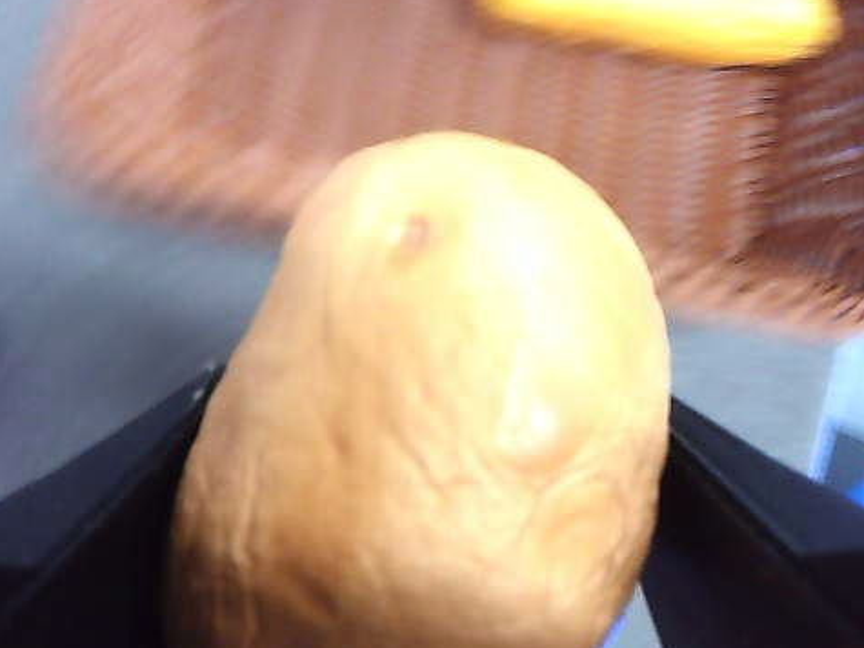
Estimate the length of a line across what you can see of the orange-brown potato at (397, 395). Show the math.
True size ~ 5.3 cm
Opposite edges: (211, 395), (668, 395)
Apparent size = 668 - 211 = 457 px
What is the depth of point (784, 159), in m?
0.36
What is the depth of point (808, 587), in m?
0.07
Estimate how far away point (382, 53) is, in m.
0.37
